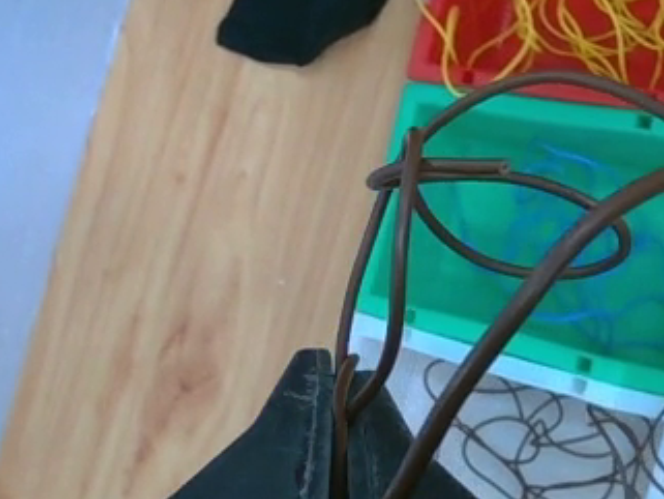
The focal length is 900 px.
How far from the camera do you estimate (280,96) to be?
0.59 metres

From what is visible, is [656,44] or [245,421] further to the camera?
[245,421]

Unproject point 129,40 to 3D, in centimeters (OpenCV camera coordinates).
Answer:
(-15.0, -15.4, 66.5)

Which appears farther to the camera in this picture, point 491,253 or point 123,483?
point 123,483

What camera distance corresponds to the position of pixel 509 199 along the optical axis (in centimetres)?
50.2

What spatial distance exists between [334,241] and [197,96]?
15.5 centimetres

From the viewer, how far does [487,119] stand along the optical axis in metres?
0.45

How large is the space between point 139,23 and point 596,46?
0.35 metres

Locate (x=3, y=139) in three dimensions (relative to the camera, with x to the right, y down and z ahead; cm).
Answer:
(-22.5, -7.5, 61.6)

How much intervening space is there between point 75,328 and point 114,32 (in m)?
0.22

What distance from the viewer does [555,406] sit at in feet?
1.56

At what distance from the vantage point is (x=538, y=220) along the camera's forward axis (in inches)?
19.35

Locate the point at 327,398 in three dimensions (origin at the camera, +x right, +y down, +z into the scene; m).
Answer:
(-0.001, 0.020, 0.121)

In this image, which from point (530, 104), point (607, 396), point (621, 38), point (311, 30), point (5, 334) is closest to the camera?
point (607, 396)

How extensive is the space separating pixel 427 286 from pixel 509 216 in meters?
0.06

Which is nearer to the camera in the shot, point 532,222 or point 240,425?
point 532,222

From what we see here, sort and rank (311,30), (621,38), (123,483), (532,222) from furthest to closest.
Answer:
(123,483)
(311,30)
(532,222)
(621,38)

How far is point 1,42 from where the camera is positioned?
1.947 ft

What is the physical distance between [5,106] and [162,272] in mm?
154

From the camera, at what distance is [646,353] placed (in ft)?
1.49

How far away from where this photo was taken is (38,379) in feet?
2.19

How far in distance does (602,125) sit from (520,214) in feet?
0.33

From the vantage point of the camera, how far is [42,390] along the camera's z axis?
66.4 centimetres
